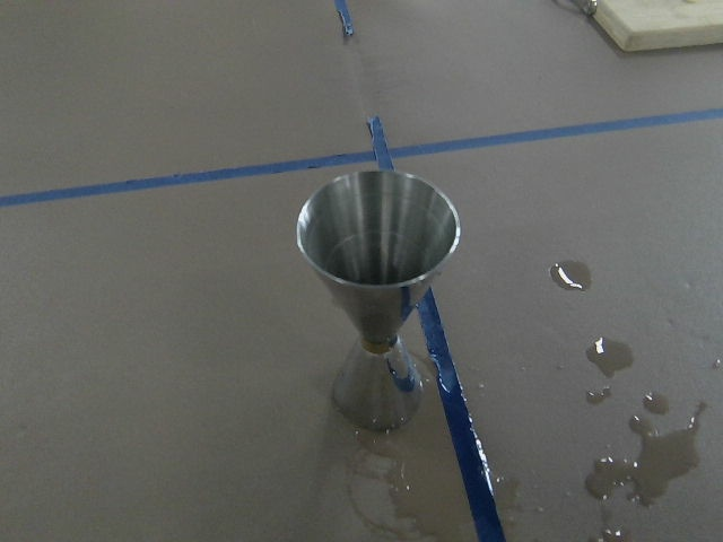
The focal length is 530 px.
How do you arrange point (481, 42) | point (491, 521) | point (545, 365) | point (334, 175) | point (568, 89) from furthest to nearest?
1. point (481, 42)
2. point (568, 89)
3. point (334, 175)
4. point (545, 365)
5. point (491, 521)

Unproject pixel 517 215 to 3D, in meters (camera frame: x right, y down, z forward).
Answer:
(0.093, -0.035, 0.313)

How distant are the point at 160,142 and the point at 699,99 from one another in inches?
15.17

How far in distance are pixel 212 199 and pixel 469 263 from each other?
0.162m

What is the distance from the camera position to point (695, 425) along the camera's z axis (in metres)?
0.233

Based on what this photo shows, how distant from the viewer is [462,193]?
326mm

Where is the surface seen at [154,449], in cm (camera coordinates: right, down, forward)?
(-9.2, 7.8, 23.2)

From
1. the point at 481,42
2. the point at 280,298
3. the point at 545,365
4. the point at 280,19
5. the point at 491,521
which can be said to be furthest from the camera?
the point at 280,19

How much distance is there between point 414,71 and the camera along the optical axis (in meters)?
0.409

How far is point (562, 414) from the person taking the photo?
0.780 feet

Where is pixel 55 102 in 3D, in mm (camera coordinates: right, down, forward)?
(-232, -131, 397)

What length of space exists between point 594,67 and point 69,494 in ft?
1.436

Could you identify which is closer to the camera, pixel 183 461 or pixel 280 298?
pixel 183 461

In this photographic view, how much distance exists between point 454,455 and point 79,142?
323 millimetres

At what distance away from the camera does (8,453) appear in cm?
23.3

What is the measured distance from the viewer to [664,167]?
33.5 cm

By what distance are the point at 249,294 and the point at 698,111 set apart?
13.23 inches

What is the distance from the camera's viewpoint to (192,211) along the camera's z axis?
1.057ft

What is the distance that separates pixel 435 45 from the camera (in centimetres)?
43.2

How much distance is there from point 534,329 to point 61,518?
22.9 centimetres

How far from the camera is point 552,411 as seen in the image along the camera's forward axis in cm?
23.9

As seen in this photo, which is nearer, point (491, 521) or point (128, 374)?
point (491, 521)
